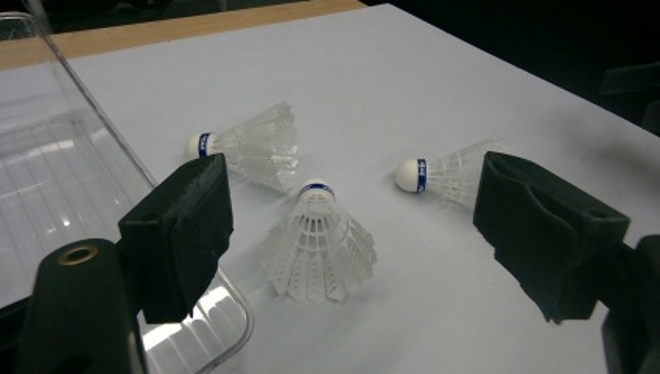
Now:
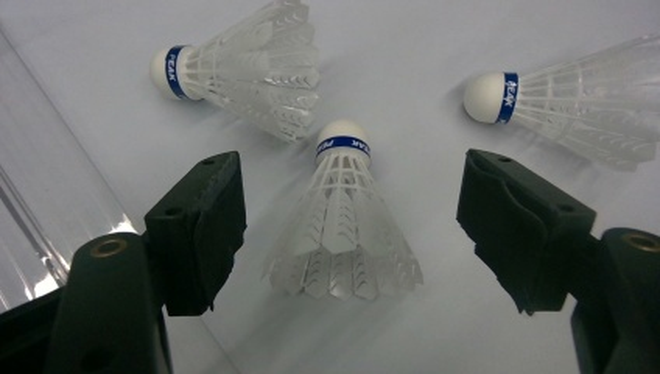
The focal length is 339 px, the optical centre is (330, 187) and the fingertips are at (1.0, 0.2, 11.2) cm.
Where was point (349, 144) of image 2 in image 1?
[321, 187]
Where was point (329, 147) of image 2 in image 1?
[307, 189]
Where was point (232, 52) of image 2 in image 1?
[245, 140]
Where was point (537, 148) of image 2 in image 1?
[449, 210]
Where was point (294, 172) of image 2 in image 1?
[280, 216]
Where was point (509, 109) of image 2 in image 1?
[423, 179]
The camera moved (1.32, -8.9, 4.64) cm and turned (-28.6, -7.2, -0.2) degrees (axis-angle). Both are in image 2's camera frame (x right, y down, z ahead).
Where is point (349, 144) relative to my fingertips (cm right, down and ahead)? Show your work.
Match in image 1: (321, 187)
Lens distortion: small
Corrected for the turn = (321, 187) rotated by (28.6, 7.2, 0.2) degrees = (367, 1)
Disparity in y = 1 - 144 = -143 px
Pixels from centre = 1 - 187 = -186 px
Depth = (focal length * move down - pixels from centre * move ahead) / disparity = (339 * (-8.9) - (-186) * 4.64) / (-143) = (-3017.1 - (-863.04)) / (-143) = -2154.06 / (-143) = 15.1 cm
Right of the camera = (x - centre x) * depth / focal length = (349 - 330) * 15.1 / 339 = 0.8 cm
Down from the camera = (y - centre y) * depth / focal length = (144 - 187) * 15.1 / 339 = -1.9 cm
From the fingertips = (right, down, depth) - fingertips = (0.8, -1.9, 15.1) - (1.0, 0.2, 11.2) = (-0.2, -2.1, 3.9) cm
Between the fingers? no
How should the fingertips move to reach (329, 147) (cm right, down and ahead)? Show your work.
Match in image 1: (307, 189)
Lens distortion: small
Corrected for the turn = (307, 189) rotated by (28.6, 7.2, 0.2) degrees = (351, 5)
Disparity in y = 5 - 147 = -142 px
Pixels from centre = 5 - 187 = -182 px
Depth = (focal length * move down - pixels from centre * move ahead) / disparity = (339 * (-8.9) - (-182) * 4.64) / (-142) = (-3017.1 - (-844.48)) / (-142) = -2172.62 / (-142) = 15.3 cm
Right of the camera = (x - centre x) * depth / focal length = (329 - 330) * 15.3 / 339 = 0.0 cm
Down from the camera = (y - centre y) * depth / focal length = (147 - 187) * 15.3 / 339 = -1.8 cm
From the fingertips = (right, down, depth) - fingertips = (0.0, -1.8, 15.3) - (1.0, 0.2, 11.2) = (-1.0, -2.0, 4.1) cm
Between the fingers? no
